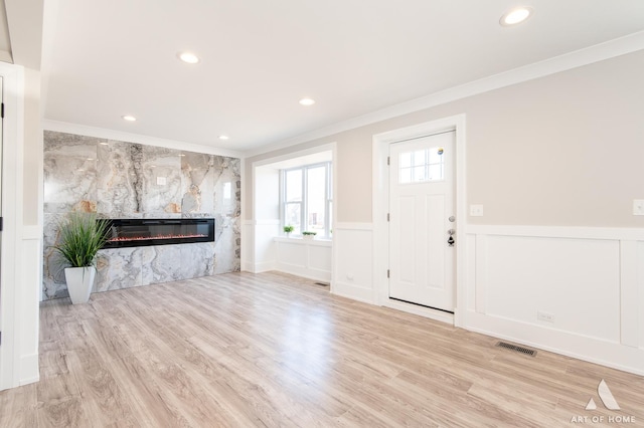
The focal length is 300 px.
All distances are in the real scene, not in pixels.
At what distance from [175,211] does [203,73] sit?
10.3ft

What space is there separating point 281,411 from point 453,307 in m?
2.25

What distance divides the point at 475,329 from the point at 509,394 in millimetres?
1076

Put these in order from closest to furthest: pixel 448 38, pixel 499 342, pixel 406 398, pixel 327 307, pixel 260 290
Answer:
pixel 406 398
pixel 448 38
pixel 499 342
pixel 327 307
pixel 260 290

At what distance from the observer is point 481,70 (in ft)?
8.77

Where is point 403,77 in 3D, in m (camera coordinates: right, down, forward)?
(0.77, -1.30, 2.81)

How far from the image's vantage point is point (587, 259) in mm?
2359

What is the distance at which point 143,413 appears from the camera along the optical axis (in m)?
1.72

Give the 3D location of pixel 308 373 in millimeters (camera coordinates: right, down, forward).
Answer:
(-99, 1162, 2152)

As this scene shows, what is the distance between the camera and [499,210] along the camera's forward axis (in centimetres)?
279

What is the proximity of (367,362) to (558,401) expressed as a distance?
120 centimetres

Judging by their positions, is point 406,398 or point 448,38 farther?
point 448,38

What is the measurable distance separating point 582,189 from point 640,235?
0.48 meters

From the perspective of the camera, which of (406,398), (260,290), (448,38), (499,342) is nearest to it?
(406,398)

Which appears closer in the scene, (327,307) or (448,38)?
(448,38)

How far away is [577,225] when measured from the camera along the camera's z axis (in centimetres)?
240

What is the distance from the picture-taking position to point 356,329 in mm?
2986

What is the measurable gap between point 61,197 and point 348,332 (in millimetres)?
4343

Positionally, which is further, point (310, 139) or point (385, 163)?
point (310, 139)

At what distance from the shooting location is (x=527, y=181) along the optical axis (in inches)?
104

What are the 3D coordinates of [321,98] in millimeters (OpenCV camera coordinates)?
(-6, -1291, 3311)

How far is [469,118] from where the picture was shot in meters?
2.97

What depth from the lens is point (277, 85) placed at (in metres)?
2.98
